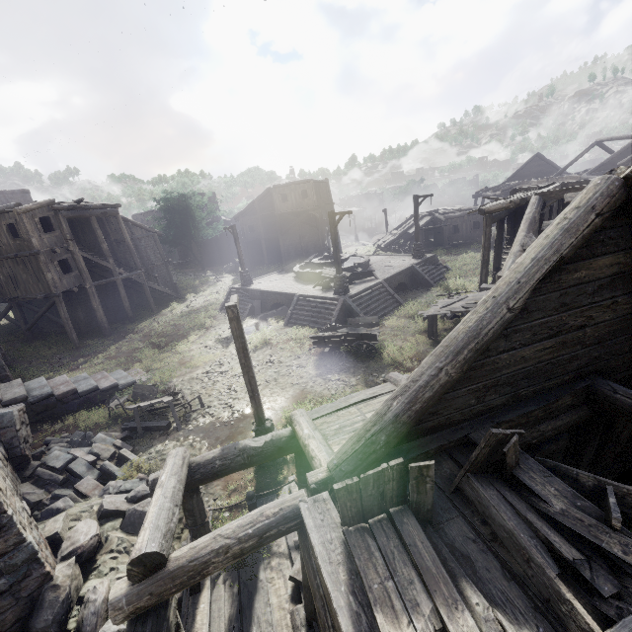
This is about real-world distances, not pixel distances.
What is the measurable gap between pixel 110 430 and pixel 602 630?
1400 centimetres

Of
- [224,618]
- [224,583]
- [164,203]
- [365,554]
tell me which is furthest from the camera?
[164,203]

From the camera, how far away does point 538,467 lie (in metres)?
3.79

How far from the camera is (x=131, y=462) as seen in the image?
9852 mm

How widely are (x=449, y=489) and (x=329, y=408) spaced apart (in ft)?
9.29

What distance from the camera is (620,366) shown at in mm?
5266

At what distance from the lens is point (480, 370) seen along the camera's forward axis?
4.43 meters

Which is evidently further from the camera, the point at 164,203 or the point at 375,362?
the point at 164,203

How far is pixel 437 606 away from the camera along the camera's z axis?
2.58 m

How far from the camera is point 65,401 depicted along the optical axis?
13344mm

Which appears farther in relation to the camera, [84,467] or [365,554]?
[84,467]

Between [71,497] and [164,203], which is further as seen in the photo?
[164,203]

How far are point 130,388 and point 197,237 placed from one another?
104 ft

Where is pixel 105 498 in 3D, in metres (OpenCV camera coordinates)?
(-5.42, 4.68, 8.12)

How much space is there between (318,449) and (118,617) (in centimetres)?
287

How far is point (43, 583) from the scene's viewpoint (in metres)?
5.64

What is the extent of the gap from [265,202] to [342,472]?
45.3 meters

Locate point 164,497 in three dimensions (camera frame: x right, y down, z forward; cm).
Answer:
(-210, 251, 438)

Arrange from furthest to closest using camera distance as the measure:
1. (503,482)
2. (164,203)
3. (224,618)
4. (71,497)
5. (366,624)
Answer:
(164,203) → (71,497) → (224,618) → (503,482) → (366,624)

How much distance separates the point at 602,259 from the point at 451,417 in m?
3.12

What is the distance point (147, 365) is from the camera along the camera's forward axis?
1723cm

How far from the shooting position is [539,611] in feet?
8.87

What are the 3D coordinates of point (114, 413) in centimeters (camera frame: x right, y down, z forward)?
(-828, 399, 1295)
